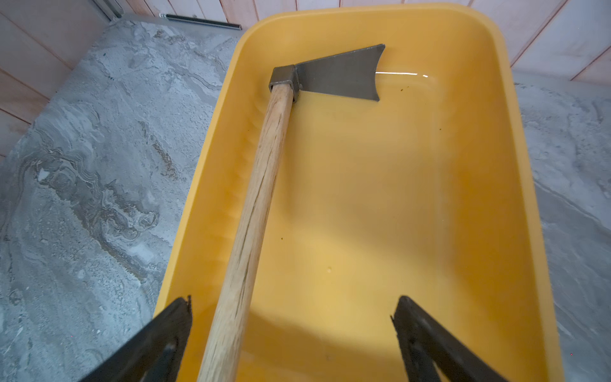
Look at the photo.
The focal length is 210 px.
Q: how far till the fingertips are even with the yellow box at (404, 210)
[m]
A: about 0.120 m
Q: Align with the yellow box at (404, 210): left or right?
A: right
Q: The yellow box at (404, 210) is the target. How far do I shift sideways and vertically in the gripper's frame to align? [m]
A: right 0.109 m and down 0.026 m
